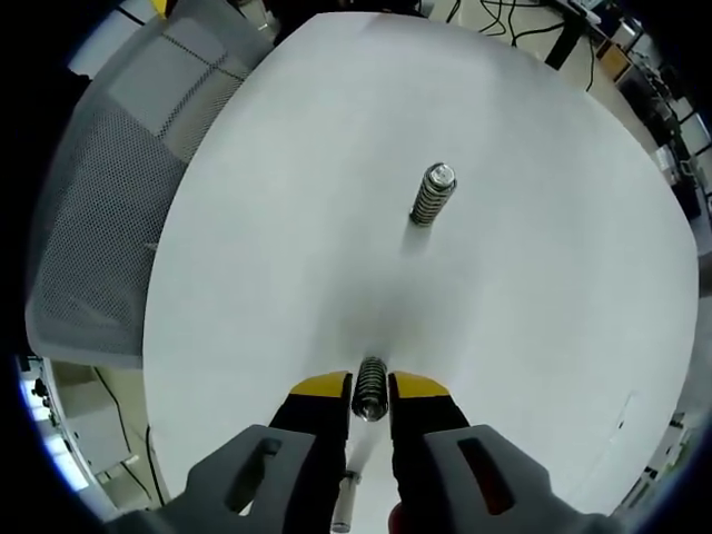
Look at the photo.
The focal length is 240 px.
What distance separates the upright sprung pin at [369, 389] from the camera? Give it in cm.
10.4
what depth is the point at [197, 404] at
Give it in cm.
14.4
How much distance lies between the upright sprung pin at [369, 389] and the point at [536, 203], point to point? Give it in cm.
18.0
